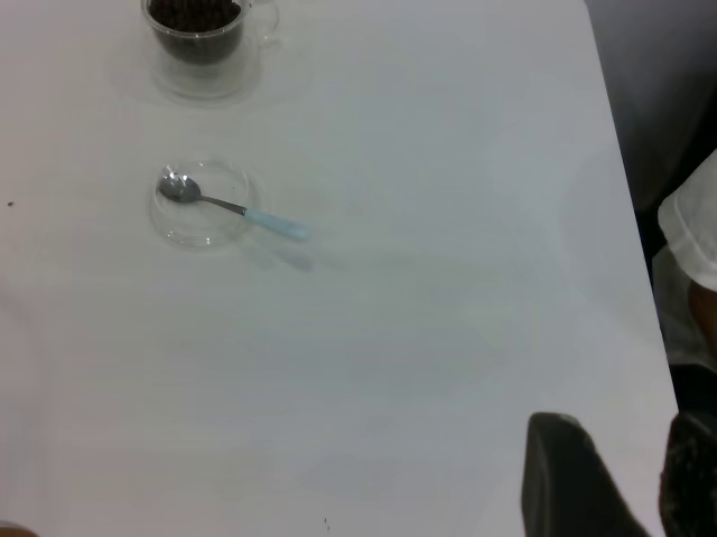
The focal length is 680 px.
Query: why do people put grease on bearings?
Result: Grease cuts friction and wear between the moving parts.
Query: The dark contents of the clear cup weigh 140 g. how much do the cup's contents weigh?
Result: 140 g
Query: I'm trying to tell which is farther from the camera, the surface at <146, 317> or the surface at <173, 157>.
Result: the surface at <173, 157>
Query: Would you say the surface at <673, 90> is behind the surface at <110, 162>, depth-wise, from the camera's view? Return a boolean.
Result: true
Query: Which has the larger depth value, the blue spoon seen at <229, 207> or the surface at <99, 422>?
Result: the blue spoon seen at <229, 207>
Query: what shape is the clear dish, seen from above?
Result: It's round.
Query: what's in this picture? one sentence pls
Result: A white table with a clear cup of dark brown contents and a light-blue-handled spoon resting on a small clear dish, with black gripper fingers at the lower right.
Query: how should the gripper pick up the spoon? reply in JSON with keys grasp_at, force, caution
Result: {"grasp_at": "middle of the handle", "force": "light", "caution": "lift straight up so the clear dish isn't dragged or tipped"}
